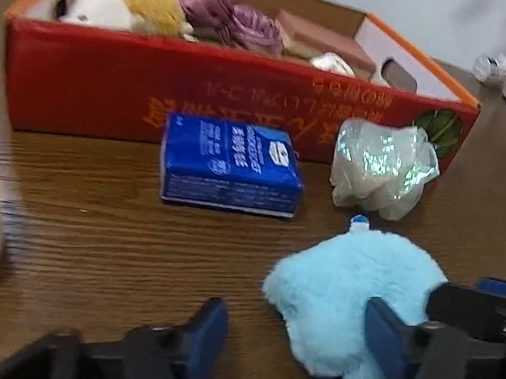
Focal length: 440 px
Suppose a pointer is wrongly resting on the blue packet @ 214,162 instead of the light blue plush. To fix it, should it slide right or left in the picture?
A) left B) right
B) right

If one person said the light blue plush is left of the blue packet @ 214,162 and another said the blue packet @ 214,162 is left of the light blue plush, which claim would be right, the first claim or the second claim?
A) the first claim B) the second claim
B) the second claim

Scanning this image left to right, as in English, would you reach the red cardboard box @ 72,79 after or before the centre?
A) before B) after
A) before

